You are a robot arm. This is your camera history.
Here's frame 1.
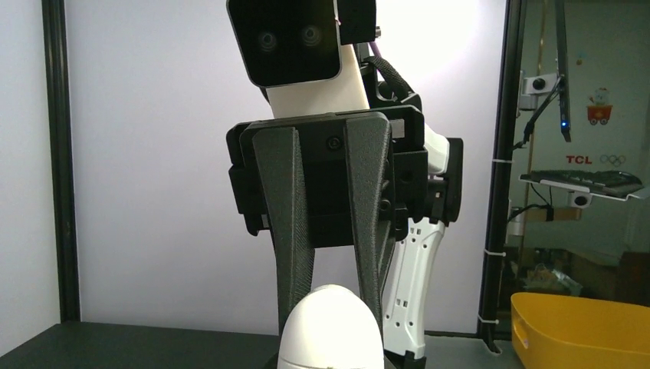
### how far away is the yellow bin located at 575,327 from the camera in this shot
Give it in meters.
That's 0.712 m.

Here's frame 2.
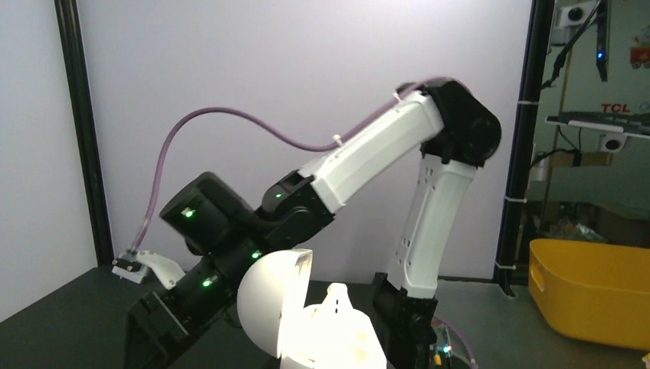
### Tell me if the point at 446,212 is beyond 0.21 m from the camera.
yes

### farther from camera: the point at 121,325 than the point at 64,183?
no

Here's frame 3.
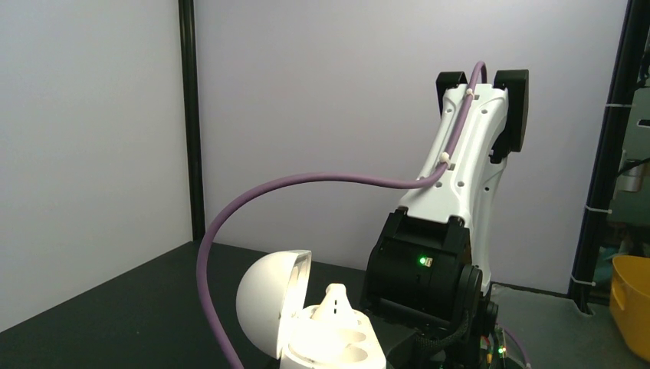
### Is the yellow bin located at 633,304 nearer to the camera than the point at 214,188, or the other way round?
The yellow bin located at 633,304, I think.

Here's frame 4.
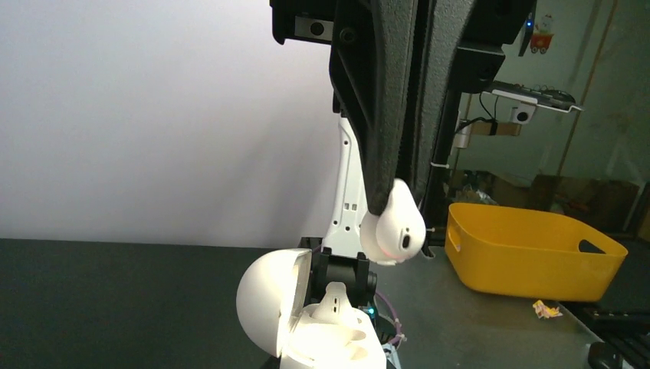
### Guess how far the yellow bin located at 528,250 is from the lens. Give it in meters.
Depth: 0.596 m.

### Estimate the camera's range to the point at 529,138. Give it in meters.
About 2.671 m from the camera.

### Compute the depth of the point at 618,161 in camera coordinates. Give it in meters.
Around 2.807 m.

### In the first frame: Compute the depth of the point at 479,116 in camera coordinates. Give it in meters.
The point at 479,116 sits about 0.735 m away.

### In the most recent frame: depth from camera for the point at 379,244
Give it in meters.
It's 0.087 m away.

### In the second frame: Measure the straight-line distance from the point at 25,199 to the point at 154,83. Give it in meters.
Best guess: 0.359 m.

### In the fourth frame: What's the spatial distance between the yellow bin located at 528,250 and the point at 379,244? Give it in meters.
About 0.625 m apart.

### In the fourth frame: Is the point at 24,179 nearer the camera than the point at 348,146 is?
no

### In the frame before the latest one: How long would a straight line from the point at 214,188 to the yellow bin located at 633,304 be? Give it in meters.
About 0.991 m, straight-line.

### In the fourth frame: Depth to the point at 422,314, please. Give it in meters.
It's 0.578 m away.

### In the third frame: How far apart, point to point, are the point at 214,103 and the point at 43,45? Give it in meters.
I get 0.400 m.

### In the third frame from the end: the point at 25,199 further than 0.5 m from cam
yes

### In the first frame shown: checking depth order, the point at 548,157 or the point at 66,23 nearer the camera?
the point at 66,23

